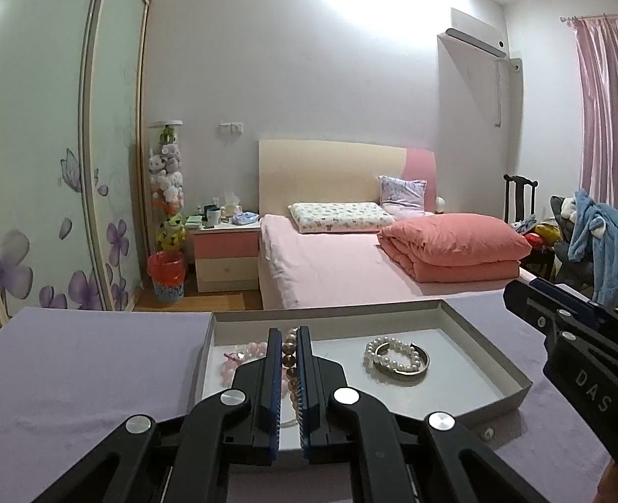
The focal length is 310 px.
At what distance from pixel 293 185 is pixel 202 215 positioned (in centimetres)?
69.4

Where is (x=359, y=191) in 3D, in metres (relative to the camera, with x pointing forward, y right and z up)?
(2.334, 0.393, 0.462)

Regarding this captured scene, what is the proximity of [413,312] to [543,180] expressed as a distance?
291.7 cm

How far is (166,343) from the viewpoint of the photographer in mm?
346

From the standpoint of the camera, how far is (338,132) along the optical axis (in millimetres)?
2243

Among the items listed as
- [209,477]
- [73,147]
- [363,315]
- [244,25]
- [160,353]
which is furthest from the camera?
[244,25]

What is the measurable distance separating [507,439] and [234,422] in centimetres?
29.0

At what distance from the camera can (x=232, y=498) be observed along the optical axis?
0.546ft

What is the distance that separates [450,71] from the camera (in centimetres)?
226.8

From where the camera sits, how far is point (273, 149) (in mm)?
2128

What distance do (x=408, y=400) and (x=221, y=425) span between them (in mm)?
268

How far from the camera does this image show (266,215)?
7.209ft

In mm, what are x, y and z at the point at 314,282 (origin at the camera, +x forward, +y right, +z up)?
(1267, 24, -129)

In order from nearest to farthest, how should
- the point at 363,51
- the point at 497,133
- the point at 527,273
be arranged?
the point at 527,273 → the point at 363,51 → the point at 497,133

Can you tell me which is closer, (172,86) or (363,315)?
(363,315)

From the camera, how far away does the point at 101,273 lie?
131.9cm

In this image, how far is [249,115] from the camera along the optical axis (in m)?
2.064

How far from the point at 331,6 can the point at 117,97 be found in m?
1.773

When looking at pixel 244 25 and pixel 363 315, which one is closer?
pixel 363 315

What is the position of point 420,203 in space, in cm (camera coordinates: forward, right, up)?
(232.9, 89.0, 38.2)

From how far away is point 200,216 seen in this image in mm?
2089

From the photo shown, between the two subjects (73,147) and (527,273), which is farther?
(527,273)

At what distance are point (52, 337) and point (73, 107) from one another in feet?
4.055
